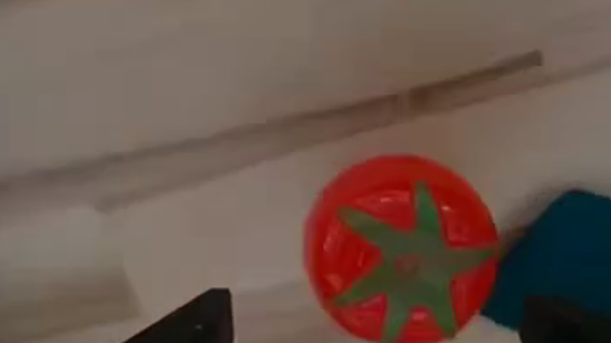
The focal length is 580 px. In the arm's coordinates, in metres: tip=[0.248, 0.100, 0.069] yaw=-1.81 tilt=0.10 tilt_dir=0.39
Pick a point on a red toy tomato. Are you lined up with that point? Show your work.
Red toy tomato: pixel (401, 234)
Where the gripper would land: (376, 251)
Offset right in the image: about 0.006 m
Offset up in the image: about 0.005 m
Image right, in the arm's axes = (cos(yaw), sin(yaw)) = (cos(-1.81), sin(-1.81)) = (-0.237, -0.972)
Image up, in the arm's axes = (-sin(yaw), cos(yaw)) = (0.972, -0.237)
Move = offset right * image right + offset up * image up = 0.006 * (-0.237, -0.972) + 0.005 * (0.972, -0.237) = (0.003, -0.007) m
Goal = tip + move = (0.248, 0.100) + (0.003, -0.007) = (0.251, 0.093) m
Length of the move = sqrt(0.003^2 + (-0.007)^2) = 0.008 m
Lined up (within 0.02 m)? 0.008 < 0.02, so yes
